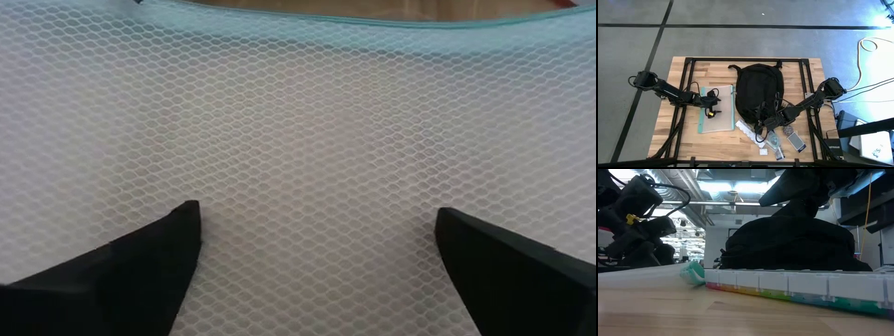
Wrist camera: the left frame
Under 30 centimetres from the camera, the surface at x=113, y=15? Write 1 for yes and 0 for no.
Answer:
1
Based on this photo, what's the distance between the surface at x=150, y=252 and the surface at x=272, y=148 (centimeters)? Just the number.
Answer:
6.7
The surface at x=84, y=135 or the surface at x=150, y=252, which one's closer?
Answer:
surface at x=150, y=252
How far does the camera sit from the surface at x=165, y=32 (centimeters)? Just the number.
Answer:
14.8
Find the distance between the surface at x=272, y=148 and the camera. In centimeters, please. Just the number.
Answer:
12.9
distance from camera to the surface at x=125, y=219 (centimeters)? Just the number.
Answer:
11.7
